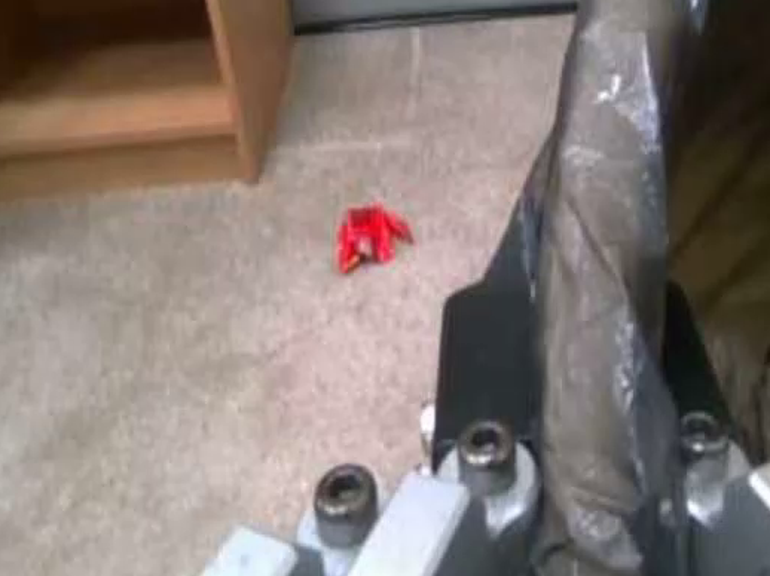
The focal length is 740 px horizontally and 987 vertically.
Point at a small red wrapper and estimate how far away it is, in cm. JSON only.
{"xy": [372, 235], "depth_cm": 83.9}
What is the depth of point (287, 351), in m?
0.754
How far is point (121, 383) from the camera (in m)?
0.733
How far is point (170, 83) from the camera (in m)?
0.981
